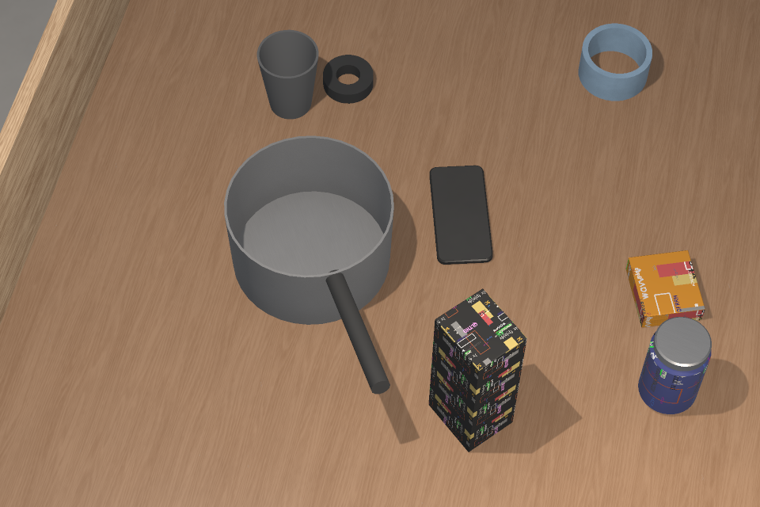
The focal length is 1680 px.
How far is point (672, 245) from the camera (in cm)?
209.1
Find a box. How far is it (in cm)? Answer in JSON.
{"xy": [476, 369], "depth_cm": 177.3}
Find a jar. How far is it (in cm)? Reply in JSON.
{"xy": [674, 365], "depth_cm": 186.9}
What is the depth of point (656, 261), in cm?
204.6
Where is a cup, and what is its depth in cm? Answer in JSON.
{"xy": [288, 71], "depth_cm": 219.1}
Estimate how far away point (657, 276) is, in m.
2.034
